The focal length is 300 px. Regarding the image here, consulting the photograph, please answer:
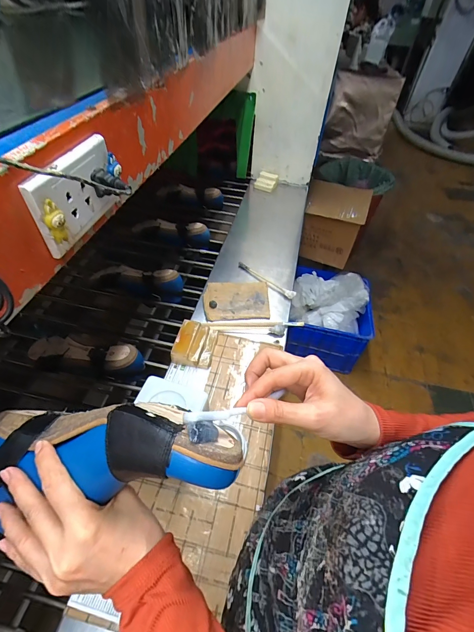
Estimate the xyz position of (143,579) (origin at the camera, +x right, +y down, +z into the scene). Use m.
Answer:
(-0.070, 0.197, 0.228)

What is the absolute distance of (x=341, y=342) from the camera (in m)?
1.427

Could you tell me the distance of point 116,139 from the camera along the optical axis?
35.1 centimetres

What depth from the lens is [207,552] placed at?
44.4 centimetres

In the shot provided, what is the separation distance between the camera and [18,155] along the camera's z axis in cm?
23.4

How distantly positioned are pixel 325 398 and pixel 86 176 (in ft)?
0.999

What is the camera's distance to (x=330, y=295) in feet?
4.971

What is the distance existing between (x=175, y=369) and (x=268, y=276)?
0.393 metres

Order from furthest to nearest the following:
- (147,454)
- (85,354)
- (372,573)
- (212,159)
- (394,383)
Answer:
(394,383), (212,159), (85,354), (147,454), (372,573)

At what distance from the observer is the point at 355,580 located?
15.6 cm

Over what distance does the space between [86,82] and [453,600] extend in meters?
0.445

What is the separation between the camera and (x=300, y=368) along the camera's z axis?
0.876 feet

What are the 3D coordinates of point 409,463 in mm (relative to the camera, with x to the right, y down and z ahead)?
(114, 98, 202)

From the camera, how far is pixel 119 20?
11.42 inches

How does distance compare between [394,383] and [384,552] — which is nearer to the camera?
[384,552]

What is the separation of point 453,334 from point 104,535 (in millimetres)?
2227

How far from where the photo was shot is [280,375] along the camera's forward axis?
0.266 m

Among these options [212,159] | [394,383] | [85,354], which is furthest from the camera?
[394,383]

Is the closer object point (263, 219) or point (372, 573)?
point (372, 573)

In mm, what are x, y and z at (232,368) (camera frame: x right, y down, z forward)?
(-9, 113, 650)

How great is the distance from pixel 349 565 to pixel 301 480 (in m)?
0.262

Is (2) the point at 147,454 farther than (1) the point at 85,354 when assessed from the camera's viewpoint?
No

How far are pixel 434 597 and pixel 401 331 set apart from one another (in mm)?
1942
